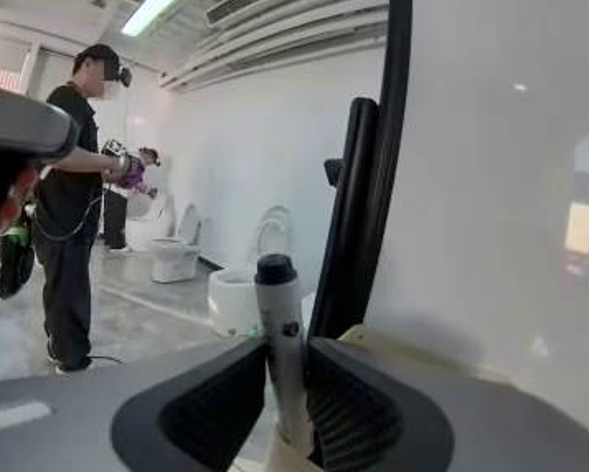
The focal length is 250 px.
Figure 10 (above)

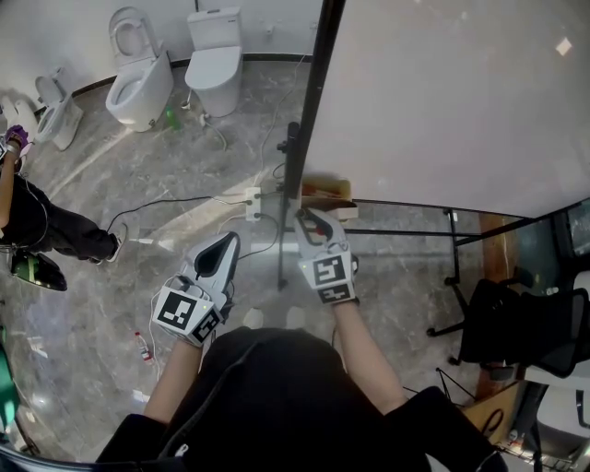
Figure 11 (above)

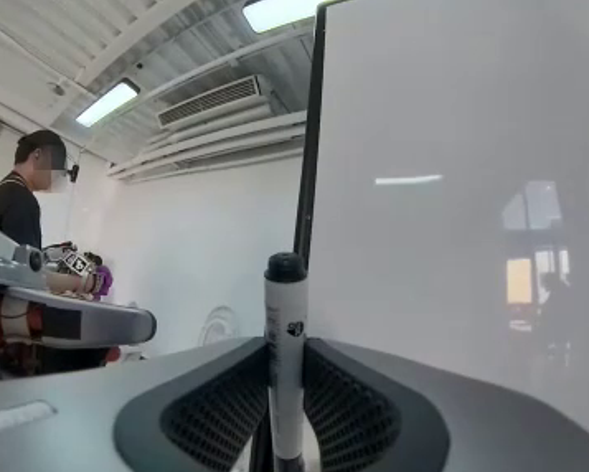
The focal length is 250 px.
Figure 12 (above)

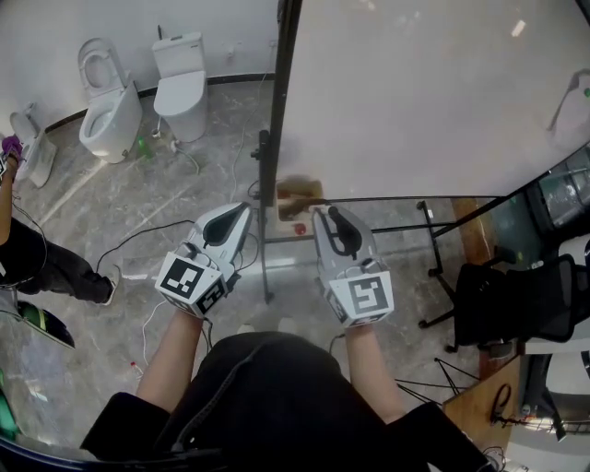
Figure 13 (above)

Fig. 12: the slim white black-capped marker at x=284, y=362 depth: 10.4 centimetres
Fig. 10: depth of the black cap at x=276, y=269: 9.8 centimetres
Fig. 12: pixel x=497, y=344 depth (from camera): 18.1 centimetres
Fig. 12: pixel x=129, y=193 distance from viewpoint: 353.9 centimetres
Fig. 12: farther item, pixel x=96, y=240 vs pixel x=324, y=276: pixel x=96, y=240
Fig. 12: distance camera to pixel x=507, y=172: 20.5 centimetres
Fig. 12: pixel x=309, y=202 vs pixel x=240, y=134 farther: pixel x=240, y=134
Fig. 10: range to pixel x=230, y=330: 167.3 centimetres
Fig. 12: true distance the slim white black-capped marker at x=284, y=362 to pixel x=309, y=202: 21.4 centimetres
